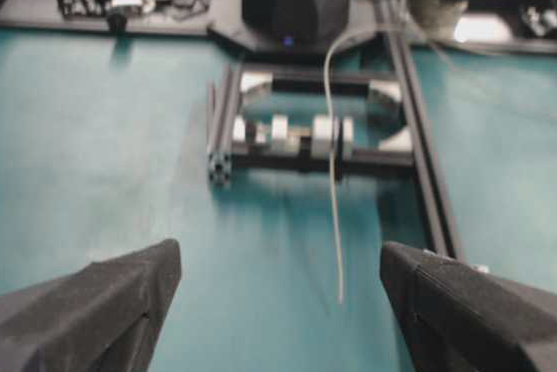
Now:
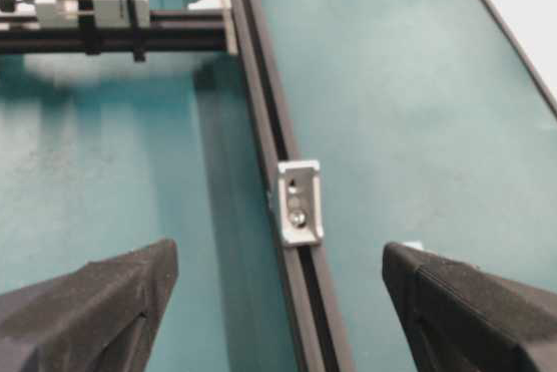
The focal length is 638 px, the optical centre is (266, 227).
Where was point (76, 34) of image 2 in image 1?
[295, 160]
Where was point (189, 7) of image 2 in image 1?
[381, 148]
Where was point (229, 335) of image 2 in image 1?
out of view
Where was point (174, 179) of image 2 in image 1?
[361, 273]
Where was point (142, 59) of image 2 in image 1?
[339, 179]
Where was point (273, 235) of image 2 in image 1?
hidden
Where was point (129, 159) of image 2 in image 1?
[327, 255]
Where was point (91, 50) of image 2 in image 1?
[302, 171]
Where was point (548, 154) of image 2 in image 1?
out of view
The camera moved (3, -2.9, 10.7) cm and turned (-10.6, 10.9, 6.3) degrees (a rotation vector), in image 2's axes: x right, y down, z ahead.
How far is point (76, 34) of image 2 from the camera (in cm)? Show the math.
In image 1: (295, 160)
Lens distortion: small
With the camera's turn undone = (295, 160) rotated by (10.6, -10.9, -6.3) degrees = (157, 39)
Parallax in x = 157 - 76 = 81 px
Pixels from centre = 157 - 266 = -109 px
Depth = (focal length × move right - pixels from centre × move ahead) / parallax = (638 × 3 - (-109) × 10.7) / 81 = (1914 - (-1166.3)) / 81 = 3080.3 / 81 = 38.0 cm
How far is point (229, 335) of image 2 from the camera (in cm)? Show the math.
In image 1: out of view, so can't triangulate
Depth ≈ 29.7 cm
